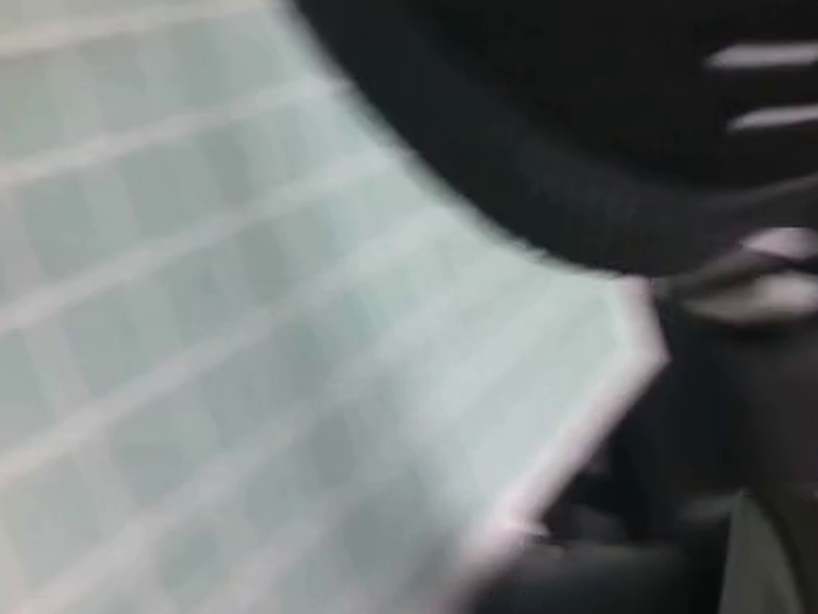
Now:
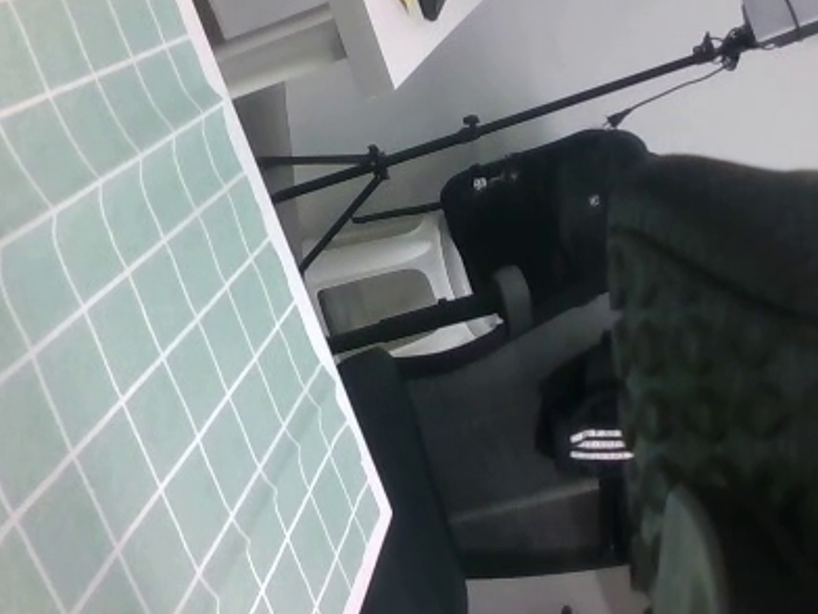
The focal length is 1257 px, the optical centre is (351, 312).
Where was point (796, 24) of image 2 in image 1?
out of view
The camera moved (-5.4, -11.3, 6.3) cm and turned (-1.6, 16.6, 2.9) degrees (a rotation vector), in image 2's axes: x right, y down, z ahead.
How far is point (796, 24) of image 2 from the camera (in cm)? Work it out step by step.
In image 1: out of view, so can't triangulate
Depth ≈ 182.8 cm
